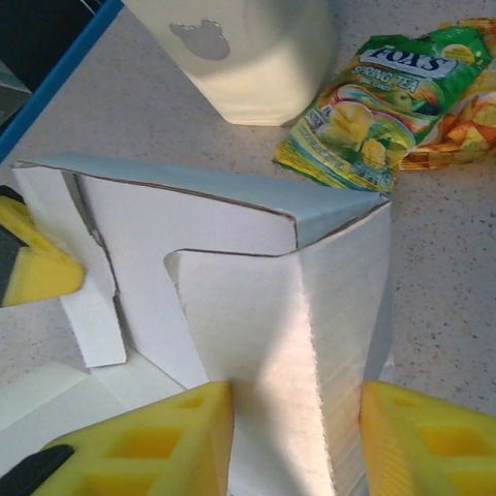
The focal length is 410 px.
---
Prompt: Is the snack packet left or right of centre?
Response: right

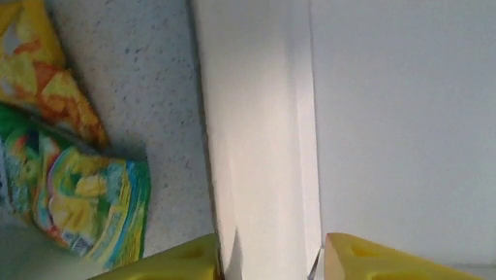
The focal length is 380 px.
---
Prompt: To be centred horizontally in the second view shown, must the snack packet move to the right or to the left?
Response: right

